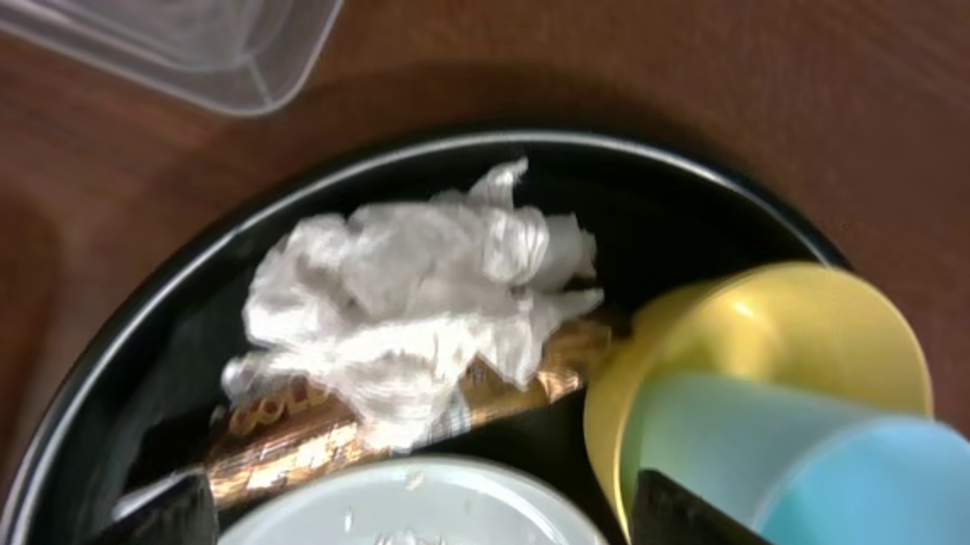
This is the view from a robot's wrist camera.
### Does the round black tray near <688, 226> come after or before the image centre in a right-to-left scan?
Before

### Cropping slivers off the image's upper edge, which object is lost sooner, the golden wrapper or the white tissue?
The white tissue

### If the robot turned its wrist camera as little as possible so that the golden wrapper just slipped out of view, would it turn right or left?
Right

